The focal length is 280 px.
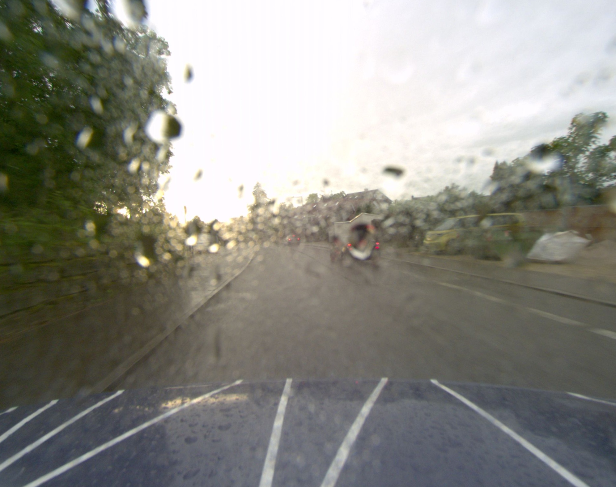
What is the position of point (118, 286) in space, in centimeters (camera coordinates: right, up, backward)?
(-510, -115, -720)

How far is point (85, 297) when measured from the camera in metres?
6.03

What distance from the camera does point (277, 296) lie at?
7631 mm

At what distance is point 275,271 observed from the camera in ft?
41.5

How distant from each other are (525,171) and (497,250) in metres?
16.6

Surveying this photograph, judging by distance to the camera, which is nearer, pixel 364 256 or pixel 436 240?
pixel 364 256

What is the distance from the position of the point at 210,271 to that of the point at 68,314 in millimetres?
7320

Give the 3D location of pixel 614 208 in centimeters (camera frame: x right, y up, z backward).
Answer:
(1189, 138, -1182)

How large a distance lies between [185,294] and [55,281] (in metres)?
2.92

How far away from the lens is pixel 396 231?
26.0 metres

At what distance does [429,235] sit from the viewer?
48.4 ft

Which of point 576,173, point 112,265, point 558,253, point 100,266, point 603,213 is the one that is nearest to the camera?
point 100,266

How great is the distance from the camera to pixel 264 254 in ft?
80.0

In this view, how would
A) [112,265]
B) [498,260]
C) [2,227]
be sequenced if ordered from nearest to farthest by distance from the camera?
[2,227], [112,265], [498,260]

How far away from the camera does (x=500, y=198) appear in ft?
61.6

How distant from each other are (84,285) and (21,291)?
4.70 feet

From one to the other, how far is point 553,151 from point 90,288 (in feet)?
93.2

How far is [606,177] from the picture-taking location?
22.3 meters

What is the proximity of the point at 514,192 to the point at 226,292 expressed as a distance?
19052mm

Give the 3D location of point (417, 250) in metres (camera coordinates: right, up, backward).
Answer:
(6.19, -0.41, -16.69)

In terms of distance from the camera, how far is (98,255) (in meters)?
6.71

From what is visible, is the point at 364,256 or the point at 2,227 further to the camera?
the point at 364,256

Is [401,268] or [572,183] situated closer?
[401,268]
